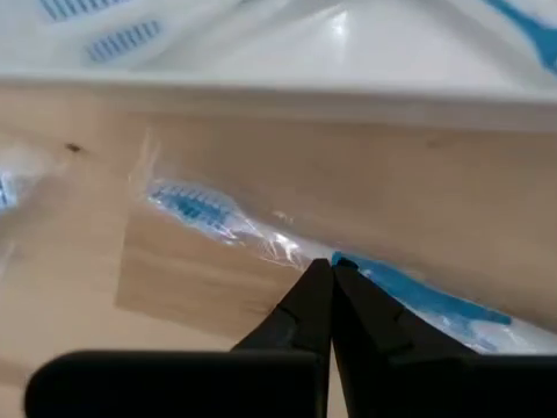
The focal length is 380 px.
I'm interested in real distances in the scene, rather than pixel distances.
Measured point to point, the spot at pixel 395,95 and the spot at pixel 217,58 are 6 cm apart.
The camera sees the spot at pixel 378,96 at a depth of 12 cm.
Seen from the camera, the spot at pixel 217,58 lies at a depth of 12 cm.
